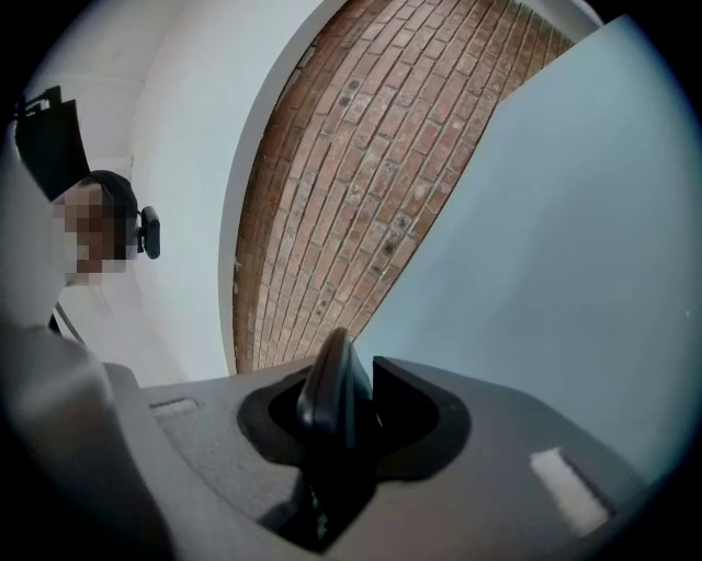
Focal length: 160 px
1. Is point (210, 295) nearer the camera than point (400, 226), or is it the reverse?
point (400, 226)
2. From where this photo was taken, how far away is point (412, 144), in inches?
15.7 in
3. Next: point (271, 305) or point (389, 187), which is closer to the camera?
point (389, 187)
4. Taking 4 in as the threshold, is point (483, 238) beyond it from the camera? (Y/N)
Y
